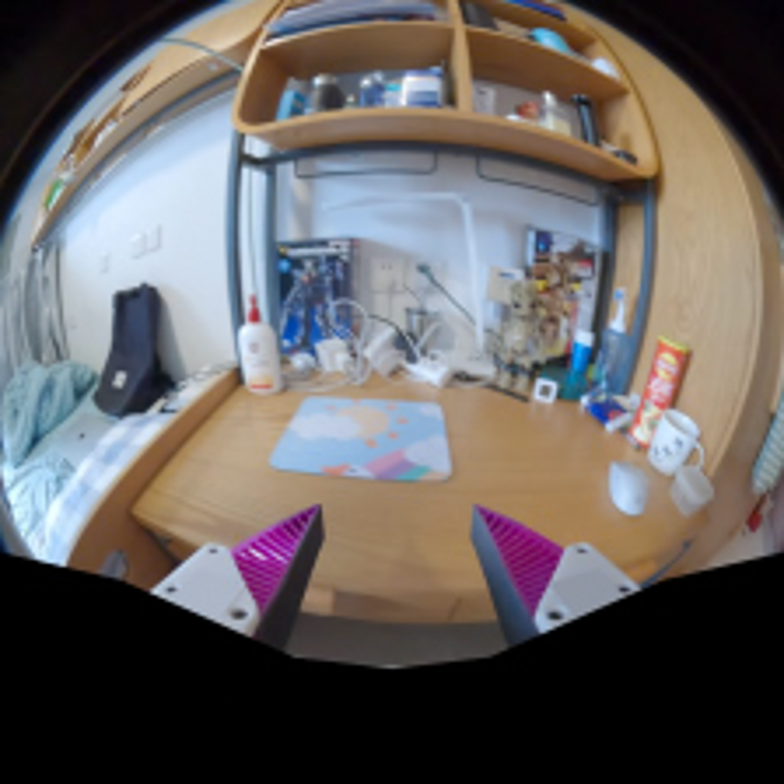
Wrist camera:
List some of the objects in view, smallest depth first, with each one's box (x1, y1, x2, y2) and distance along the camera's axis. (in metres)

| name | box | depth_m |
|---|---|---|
| white computer mouse | [609, 462, 651, 514] | 0.312 |
| blue mouse pad | [270, 399, 452, 483] | 0.467 |
| white pump bottle | [238, 294, 284, 396] | 0.539 |
| white power strip | [406, 357, 455, 388] | 0.626 |
| blue tube | [570, 343, 592, 374] | 0.635 |

